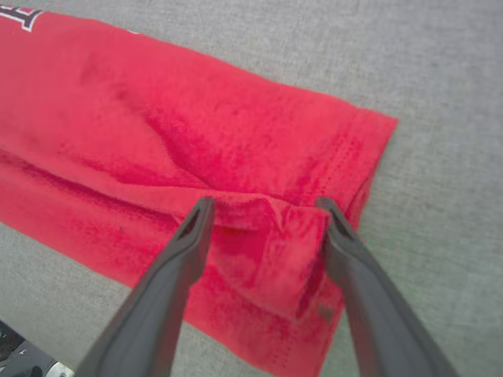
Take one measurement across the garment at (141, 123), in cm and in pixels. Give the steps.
True size ≈ 13.8 cm
Edge pixels: (94, 270), (168, 43)
Size in pixels = √((168 − 94)² + (270 − 43)²) = 239 px
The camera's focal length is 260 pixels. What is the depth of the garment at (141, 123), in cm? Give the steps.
Depth = focal length × true size ÷ size in pixels = 260 × 13.8 ÷ 239 = 15.0 cm
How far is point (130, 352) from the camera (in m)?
0.055
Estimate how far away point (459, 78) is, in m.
0.124
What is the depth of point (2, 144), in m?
0.159
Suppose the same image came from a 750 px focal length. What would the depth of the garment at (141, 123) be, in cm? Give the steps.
Depth = focal length × true size ÷ size in pixels = 750 × 13.8 ÷ 239 = 43.3 cm
